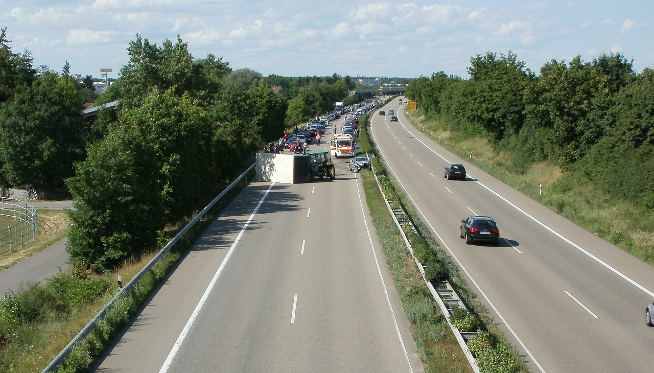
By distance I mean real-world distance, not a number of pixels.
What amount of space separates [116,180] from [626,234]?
2400cm

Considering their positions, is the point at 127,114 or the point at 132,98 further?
the point at 132,98

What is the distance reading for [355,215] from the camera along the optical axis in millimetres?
31469

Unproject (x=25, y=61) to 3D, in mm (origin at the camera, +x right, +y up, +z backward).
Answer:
(-31203, 12920, -58688)

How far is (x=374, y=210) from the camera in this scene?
3169cm

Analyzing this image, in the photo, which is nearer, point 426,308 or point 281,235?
point 426,308

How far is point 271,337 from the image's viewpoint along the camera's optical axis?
46.0ft

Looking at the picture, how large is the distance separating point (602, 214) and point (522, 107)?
26.4m

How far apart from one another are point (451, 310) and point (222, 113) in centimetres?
3877

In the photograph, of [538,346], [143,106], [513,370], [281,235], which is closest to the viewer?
[513,370]

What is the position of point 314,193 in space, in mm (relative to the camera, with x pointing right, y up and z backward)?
(-829, -476, -39156)

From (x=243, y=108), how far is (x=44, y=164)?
1742cm

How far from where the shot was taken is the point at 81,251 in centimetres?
2280

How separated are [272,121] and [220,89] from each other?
48.7 feet

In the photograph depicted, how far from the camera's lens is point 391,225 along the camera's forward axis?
2742 centimetres

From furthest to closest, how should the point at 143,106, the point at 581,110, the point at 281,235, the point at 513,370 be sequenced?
the point at 581,110 → the point at 143,106 → the point at 281,235 → the point at 513,370

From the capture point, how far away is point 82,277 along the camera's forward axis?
71.4ft

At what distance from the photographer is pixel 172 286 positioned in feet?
61.1

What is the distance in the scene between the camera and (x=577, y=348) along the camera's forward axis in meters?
14.7

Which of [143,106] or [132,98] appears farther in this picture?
[132,98]

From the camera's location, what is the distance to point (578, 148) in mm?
41000

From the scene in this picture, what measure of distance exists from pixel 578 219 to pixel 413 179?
1647cm

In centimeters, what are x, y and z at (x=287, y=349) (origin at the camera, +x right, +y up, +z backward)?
(-93, -383, -1330)
